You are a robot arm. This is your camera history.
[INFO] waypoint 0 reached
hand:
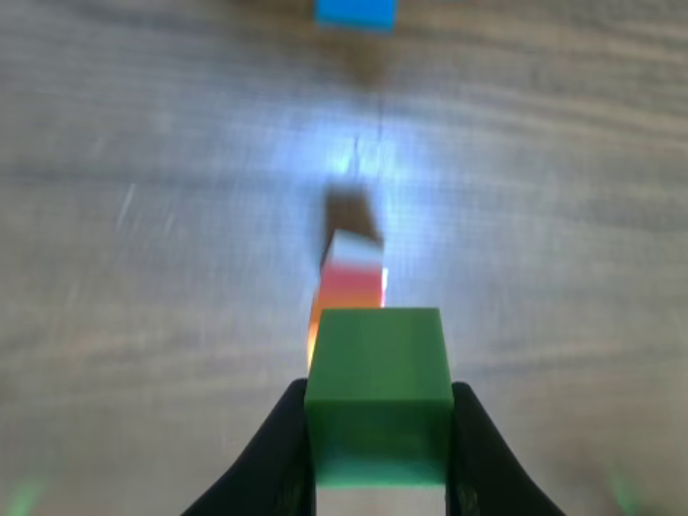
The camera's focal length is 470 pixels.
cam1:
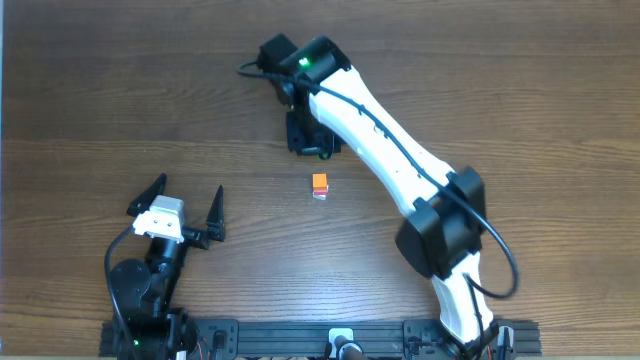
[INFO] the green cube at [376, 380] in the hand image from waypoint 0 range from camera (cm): 8.4
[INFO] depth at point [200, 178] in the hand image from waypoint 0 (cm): 21.3
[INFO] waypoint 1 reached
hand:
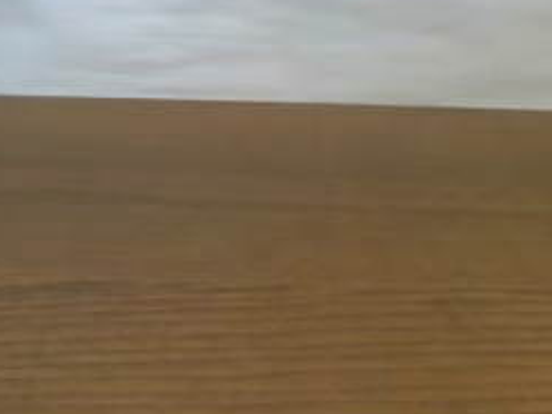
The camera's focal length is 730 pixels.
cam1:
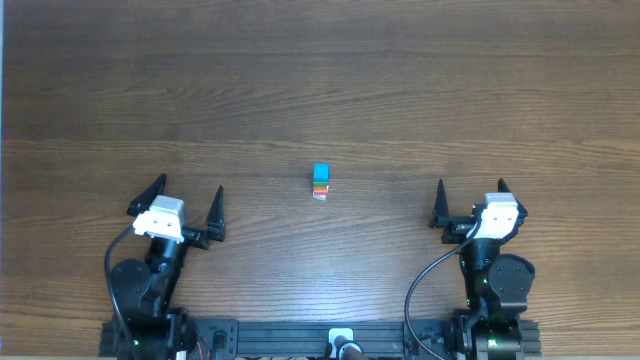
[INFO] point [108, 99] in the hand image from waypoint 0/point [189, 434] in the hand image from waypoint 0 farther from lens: point [189, 434] in the hand image from waypoint 0
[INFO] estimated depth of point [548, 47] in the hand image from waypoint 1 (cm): 64.0
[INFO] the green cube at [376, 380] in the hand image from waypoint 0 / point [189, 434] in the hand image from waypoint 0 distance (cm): 24.3
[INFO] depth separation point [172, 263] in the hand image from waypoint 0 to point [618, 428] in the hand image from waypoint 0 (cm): 5.6
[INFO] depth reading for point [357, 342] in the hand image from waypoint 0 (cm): 9.3
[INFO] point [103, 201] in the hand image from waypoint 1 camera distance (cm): 48.3
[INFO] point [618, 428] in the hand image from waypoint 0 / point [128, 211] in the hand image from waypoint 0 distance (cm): 31.5
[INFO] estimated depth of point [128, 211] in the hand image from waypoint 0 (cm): 22.1
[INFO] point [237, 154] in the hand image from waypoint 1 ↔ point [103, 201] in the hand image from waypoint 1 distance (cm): 11.8
